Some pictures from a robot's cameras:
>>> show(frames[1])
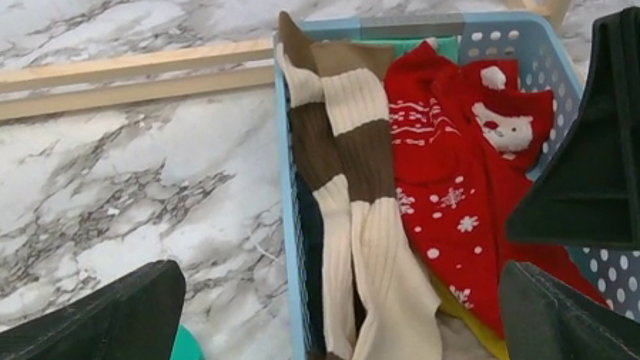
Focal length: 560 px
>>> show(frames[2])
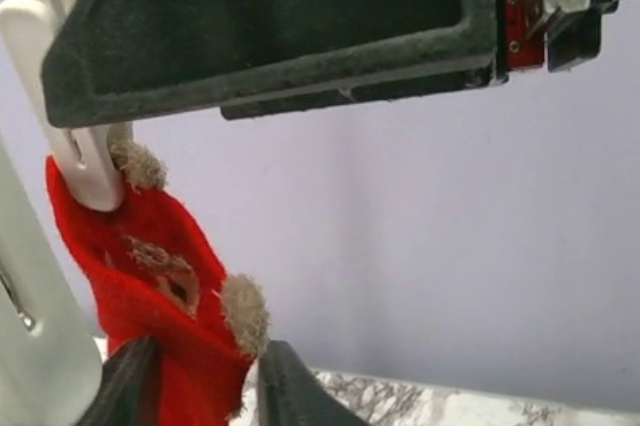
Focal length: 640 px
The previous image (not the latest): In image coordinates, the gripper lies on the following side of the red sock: left.
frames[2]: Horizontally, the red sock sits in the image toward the left.
